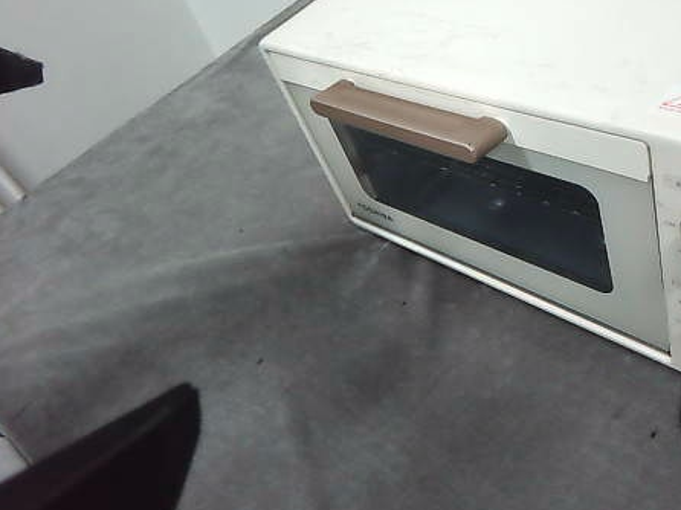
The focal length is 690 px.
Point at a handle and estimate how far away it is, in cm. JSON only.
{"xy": [438, 132], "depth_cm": 37.1}
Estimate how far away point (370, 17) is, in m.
0.455
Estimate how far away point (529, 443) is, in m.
0.435
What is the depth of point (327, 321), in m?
0.555
